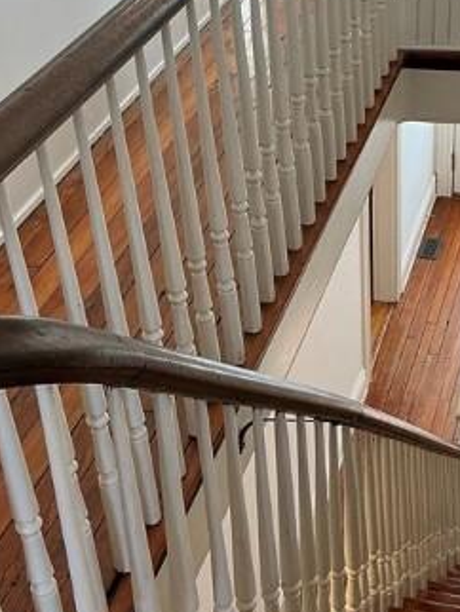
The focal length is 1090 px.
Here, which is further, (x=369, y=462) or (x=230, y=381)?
(x=369, y=462)

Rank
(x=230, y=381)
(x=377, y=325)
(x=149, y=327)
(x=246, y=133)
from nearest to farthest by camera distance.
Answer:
(x=230, y=381) < (x=149, y=327) < (x=246, y=133) < (x=377, y=325)

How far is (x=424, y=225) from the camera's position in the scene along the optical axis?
7676 mm

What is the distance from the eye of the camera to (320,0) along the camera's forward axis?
2.71 m

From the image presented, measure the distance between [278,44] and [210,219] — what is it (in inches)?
20.5

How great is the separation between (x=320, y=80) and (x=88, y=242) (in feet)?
2.42

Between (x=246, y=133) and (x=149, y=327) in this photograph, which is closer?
(x=149, y=327)

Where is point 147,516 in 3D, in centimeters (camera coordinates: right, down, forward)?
(-14, 35, 186)

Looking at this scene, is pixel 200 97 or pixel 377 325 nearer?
pixel 200 97

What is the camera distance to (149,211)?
2.86m

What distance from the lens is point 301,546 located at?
2070 millimetres

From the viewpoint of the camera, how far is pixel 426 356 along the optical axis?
6.64m

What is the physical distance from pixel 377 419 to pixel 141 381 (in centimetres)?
112

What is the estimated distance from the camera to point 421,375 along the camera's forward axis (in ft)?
21.3

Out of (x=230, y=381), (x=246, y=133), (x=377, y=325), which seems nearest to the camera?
(x=230, y=381)

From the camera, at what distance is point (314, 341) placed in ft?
16.9

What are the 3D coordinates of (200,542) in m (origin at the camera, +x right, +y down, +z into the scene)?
(-0.06, 0.46, 2.15)

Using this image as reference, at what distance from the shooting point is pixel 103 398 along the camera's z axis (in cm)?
129

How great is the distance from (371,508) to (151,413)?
785 mm

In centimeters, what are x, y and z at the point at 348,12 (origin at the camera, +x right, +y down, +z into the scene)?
(33, -82, 299)

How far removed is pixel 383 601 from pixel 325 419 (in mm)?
1340

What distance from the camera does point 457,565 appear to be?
435 centimetres

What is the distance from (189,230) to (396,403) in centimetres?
449
